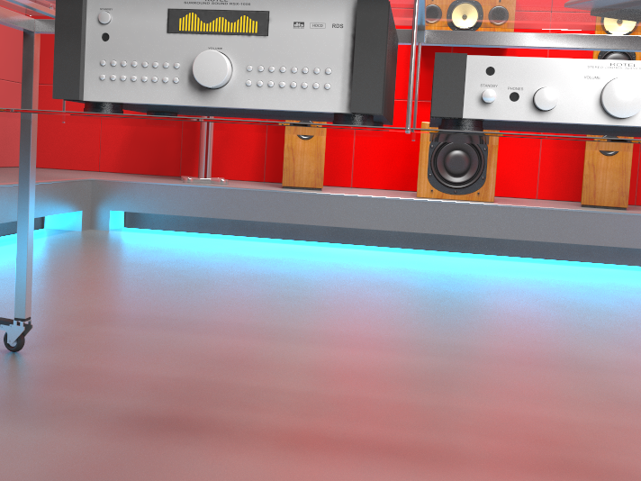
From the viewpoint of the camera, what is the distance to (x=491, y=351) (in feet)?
6.27

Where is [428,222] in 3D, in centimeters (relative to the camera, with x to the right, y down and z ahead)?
(49, -8, 366)

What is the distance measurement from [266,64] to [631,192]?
12.2 feet

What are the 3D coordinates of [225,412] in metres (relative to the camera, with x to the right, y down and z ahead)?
(-0.16, 0.29, 1.35)

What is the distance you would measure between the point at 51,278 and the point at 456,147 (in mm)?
2062

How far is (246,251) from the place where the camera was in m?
3.41

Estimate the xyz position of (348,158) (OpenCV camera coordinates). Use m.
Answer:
(0.16, -0.46, 4.46)

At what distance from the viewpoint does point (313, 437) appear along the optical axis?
127 cm

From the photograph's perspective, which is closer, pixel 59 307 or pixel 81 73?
pixel 81 73

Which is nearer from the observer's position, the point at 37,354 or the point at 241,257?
the point at 37,354

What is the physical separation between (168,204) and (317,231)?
735 mm

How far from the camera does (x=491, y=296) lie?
267 cm

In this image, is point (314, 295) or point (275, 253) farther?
point (275, 253)

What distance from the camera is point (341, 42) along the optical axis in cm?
98

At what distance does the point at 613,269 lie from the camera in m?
3.57

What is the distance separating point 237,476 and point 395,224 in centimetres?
265

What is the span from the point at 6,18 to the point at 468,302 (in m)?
1.64

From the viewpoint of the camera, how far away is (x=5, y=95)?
176 inches

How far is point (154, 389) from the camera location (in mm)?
1445

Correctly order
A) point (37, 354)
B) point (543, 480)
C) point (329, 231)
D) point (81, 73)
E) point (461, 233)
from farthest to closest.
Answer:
point (329, 231) → point (461, 233) → point (37, 354) → point (543, 480) → point (81, 73)

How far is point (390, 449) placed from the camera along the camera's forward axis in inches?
48.8

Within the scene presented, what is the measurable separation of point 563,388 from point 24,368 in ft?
3.48

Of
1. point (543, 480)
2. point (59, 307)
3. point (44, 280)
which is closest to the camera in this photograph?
point (543, 480)
